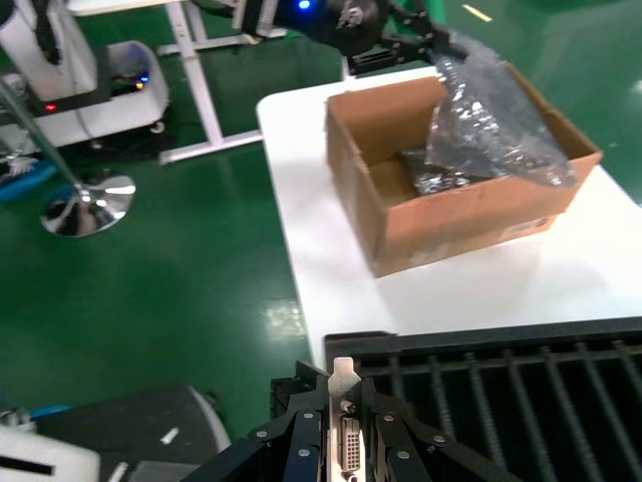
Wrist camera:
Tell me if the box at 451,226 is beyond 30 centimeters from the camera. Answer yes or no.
Yes

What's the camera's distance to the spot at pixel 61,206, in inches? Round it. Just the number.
64

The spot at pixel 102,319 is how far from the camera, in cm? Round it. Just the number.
134

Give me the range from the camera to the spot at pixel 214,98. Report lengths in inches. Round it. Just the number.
83

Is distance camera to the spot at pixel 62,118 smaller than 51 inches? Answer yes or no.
No

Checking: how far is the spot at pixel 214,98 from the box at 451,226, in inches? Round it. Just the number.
74

